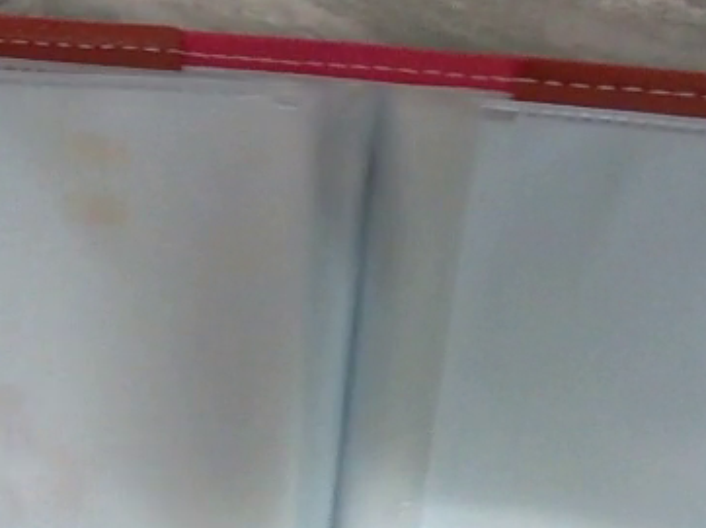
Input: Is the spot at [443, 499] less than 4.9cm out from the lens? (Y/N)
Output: N
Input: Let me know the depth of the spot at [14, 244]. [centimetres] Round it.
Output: Approximately 10cm.
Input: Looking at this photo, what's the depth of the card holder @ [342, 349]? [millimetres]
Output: I'd estimate 105mm.
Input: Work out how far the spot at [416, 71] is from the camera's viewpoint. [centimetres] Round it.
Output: About 10cm.
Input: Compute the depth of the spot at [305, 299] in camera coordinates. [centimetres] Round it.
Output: The spot at [305, 299] sits about 10cm away.
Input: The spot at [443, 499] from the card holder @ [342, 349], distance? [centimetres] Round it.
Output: roughly 3cm
